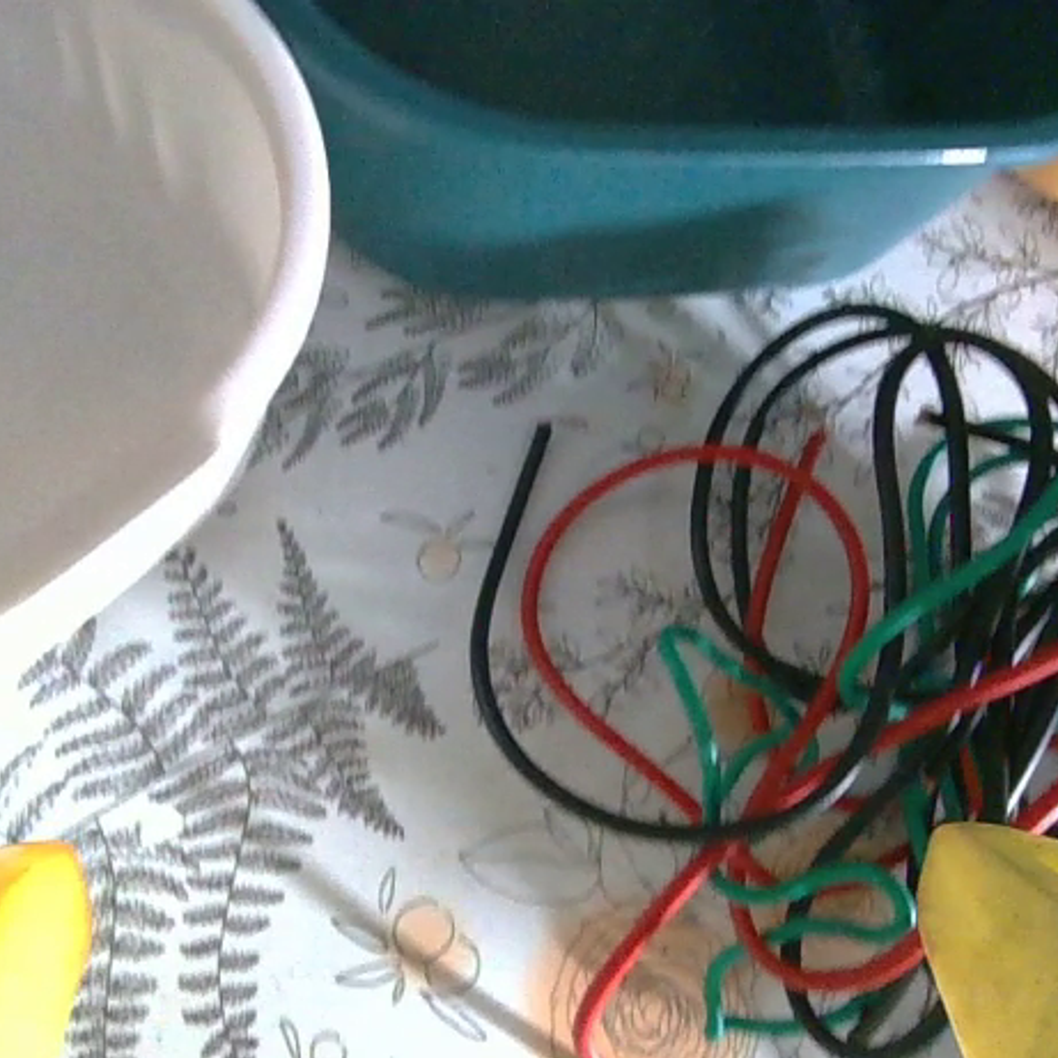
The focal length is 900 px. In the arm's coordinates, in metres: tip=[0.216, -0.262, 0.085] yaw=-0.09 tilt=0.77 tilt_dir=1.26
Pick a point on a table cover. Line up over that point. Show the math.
Table cover: at (271, 760)
Where the gripper would land: (422, 856)
Offset right in the image ~ -0.027 m
Offset up in the image ~ 0.017 m
Image right, in the arm's axes = (cos(yaw), sin(yaw)) = (cos(-0.09), sin(-0.09)) = (0.996, -0.090)
Image up, in the arm's axes = (-sin(yaw), cos(yaw)) = (0.090, 0.996)
Move = offset right * image right + offset up * image up = -0.027 * (0.996, -0.090) + 0.017 * (0.090, 0.996) = (-0.025, 0.019) m
Goal = tip + move = (0.216, -0.262) + (-0.025, 0.019) = (0.191, -0.243) m
Length of the move = sqrt((-0.025)**2 + 0.019**2) = 0.031 m
Lined up before the move (within 0.02 m)? 0.031 >= 0.02, so no
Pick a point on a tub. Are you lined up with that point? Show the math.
Tub: at (662, 161)
Where the gripper would land: (422, 856)
Offset right in the image ~ 0.025 m
Offset up in the image ~ 0.094 m
Image right, in the arm's axes = (cos(yaw), sin(yaw)) = (cos(-0.09), sin(-0.09)) = (0.996, -0.090)
Image up, in the arm's axes = (-sin(yaw), cos(yaw)) = (0.090, 0.996)
Move = offset right * image right + offset up * image up = 0.025 * (0.996, -0.090) + 0.094 * (0.090, 0.996) = (0.033, 0.091) m
Goal = tip + move = (0.216, -0.262) + (0.033, 0.091) = (0.249, -0.171) m
Length of the move = sqrt(0.033**2 + 0.091**2) = 0.097 m
Lined up (within 0.02 m)? 0.097 >= 0.02, so no
